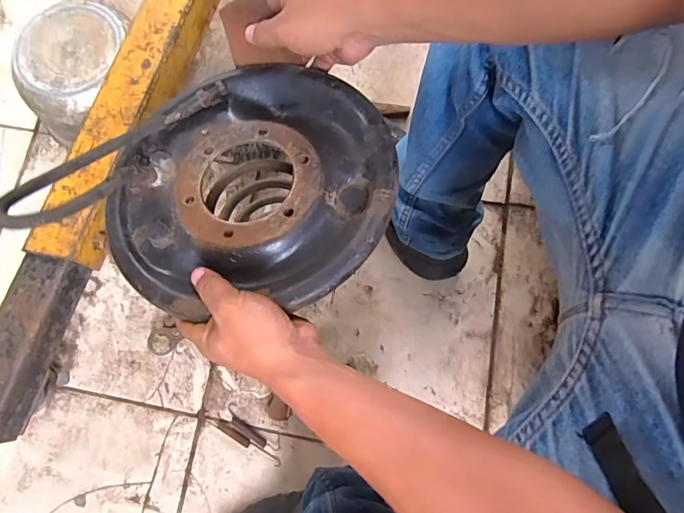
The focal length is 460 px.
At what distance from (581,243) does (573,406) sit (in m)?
0.123

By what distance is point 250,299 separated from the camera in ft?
1.109

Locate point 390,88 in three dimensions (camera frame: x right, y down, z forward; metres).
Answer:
(0.080, -0.286, 0.798)

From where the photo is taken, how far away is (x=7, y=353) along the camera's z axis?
1.708 feet

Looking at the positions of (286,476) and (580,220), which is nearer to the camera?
(580,220)

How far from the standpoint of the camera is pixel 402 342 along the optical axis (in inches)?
27.53

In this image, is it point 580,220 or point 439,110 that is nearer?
point 580,220

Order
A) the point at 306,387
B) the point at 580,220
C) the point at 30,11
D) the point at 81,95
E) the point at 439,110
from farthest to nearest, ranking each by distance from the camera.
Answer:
the point at 30,11 > the point at 81,95 > the point at 439,110 > the point at 580,220 > the point at 306,387

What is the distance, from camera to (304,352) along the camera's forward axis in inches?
12.80

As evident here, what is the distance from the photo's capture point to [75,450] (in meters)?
0.650

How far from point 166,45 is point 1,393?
0.490m

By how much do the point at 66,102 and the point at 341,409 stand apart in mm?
622

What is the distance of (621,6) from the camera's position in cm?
30.5

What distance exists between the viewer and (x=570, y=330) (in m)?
0.387

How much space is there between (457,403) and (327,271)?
0.402 m

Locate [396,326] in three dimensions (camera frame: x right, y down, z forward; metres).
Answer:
(0.081, 0.105, 0.705)

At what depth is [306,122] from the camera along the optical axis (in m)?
0.454

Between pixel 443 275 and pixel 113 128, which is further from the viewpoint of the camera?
pixel 443 275

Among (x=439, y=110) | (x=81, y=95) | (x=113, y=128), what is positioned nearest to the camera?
(x=439, y=110)

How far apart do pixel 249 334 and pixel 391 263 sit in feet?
1.411

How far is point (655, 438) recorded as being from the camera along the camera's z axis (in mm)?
314

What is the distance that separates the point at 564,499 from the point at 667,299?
174 mm

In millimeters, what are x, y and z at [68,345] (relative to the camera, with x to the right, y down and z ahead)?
(-420, 137, 678)
